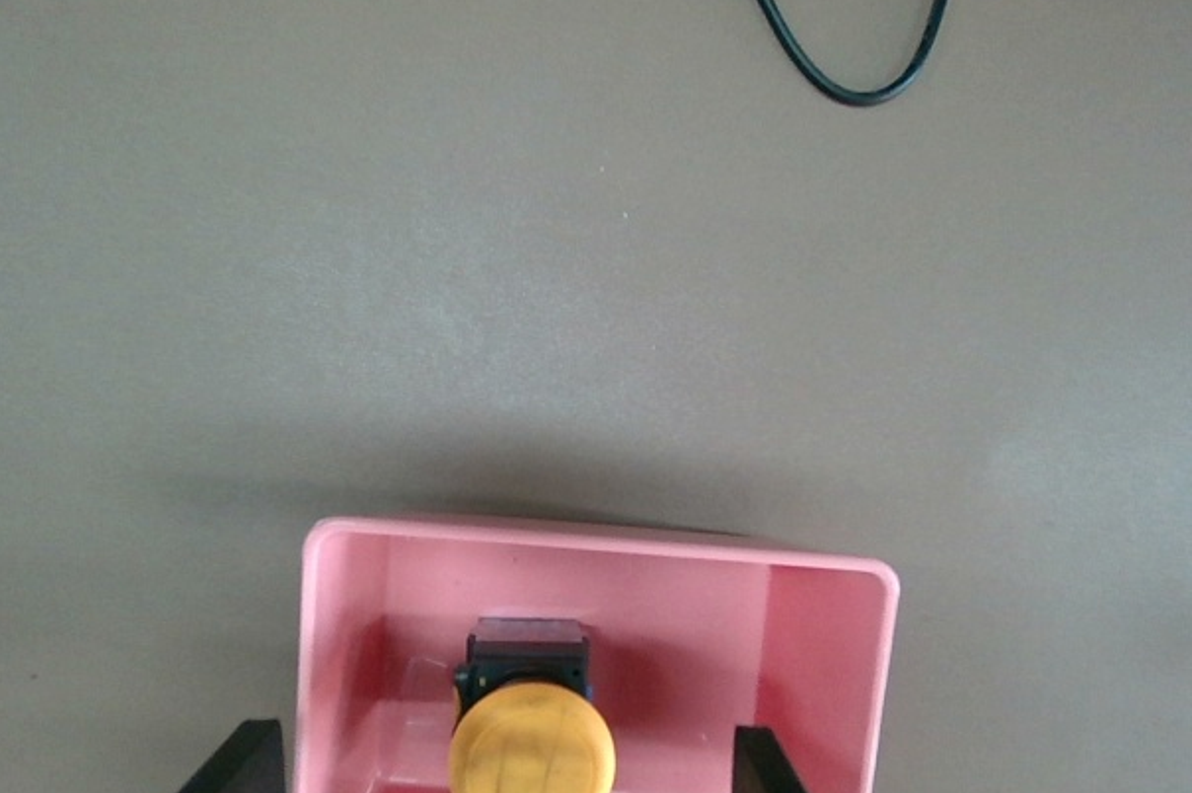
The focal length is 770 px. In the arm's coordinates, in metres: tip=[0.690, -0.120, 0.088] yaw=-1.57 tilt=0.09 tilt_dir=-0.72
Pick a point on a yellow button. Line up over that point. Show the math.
Yellow button: pixel (531, 748)
Spot straight below the gripper: (515, 725)
Offset right in the picture ≈ 0.003 m
Offset up in the picture ≈ -0.005 m
Picture right, in the arm's axes = (cos(yaw), sin(yaw)) = (cos(-1.57), sin(-1.57)) = (0.001, -1.000)
Picture up, in the arm's axes = (-sin(yaw), cos(yaw)) = (1.000, 0.001)
Move = offset right * picture right + offset up * picture up = 0.003 * (0.001, -1.000) + (-0.005) * (1.000, 0.001) = (-0.005, -0.003) m
Target = tip + move = (0.690, -0.120) + (-0.005, -0.003) = (0.685, -0.123) m
Length of the move = sqrt((-0.005)^2 + (-0.003)^2) = 0.006 m
Lined up before moving (within 0.02 m)? 0.006 < 0.02, so yes
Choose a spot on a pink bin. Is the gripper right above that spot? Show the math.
Pink bin: pixel (721, 632)
Spot straight below the gripper: (515, 725)
Offset right in the picture ≈ 0.069 m
Offset up in the picture ≈ -0.001 m
Picture right, in the arm's axes = (cos(yaw), sin(yaw)) = (cos(-1.57), sin(-1.57)) = (0.001, -1.000)
Picture up, in the arm's axes = (-sin(yaw), cos(yaw)) = (1.000, 0.001)
Move = offset right * picture right + offset up * picture up = 0.069 * (0.001, -1.000) + (-0.001) * (1.000, 0.001) = (-0.001, -0.069) m
Target = tip + move = (0.690, -0.120) + (-0.001, -0.069) = (0.689, -0.189) m
Length of the move = sqrt((-0.001)^2 + (-0.069)^2) = 0.069 m
Lined up (within 0.02 m)? 0.069 >= 0.02, so no
